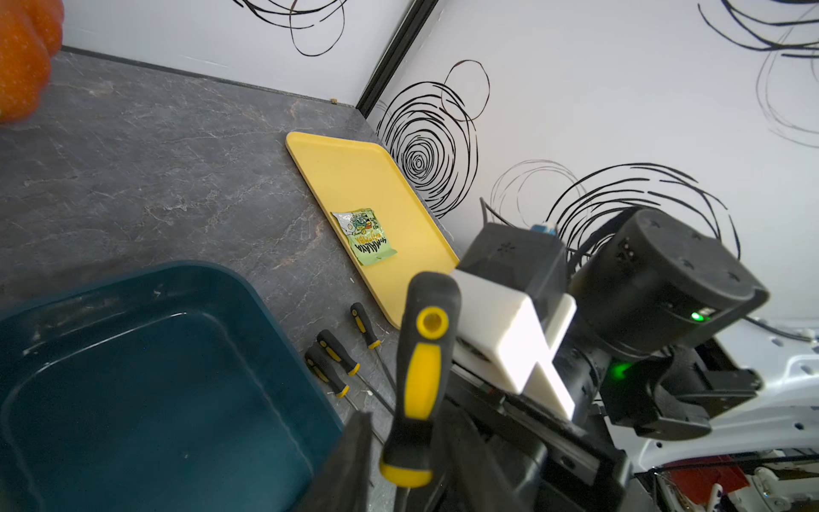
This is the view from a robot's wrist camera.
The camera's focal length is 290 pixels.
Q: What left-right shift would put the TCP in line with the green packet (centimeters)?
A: left: 6.7
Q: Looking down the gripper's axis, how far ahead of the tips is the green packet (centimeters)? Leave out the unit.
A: 39.4
